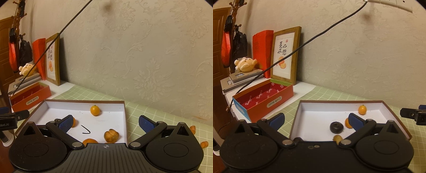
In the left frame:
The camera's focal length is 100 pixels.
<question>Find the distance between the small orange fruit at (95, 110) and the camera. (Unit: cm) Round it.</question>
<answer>Around 32cm.</answer>
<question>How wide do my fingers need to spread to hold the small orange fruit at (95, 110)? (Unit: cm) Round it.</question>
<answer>Maybe 4cm.</answer>
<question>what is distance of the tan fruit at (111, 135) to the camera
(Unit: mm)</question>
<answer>227mm, roughly.</answer>
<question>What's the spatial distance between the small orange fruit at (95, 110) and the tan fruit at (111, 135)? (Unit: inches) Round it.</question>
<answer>~5in</answer>
